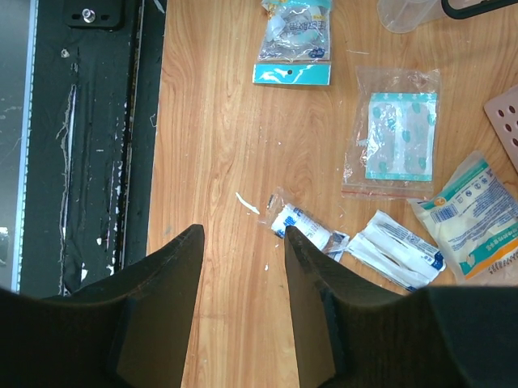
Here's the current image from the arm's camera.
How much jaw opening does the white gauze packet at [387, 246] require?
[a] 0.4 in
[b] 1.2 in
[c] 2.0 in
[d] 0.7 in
[c] 2.0 in

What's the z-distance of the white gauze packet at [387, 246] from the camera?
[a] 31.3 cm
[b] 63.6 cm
[a] 31.3 cm

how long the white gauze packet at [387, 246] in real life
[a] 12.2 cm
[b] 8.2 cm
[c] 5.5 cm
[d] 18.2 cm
[b] 8.2 cm

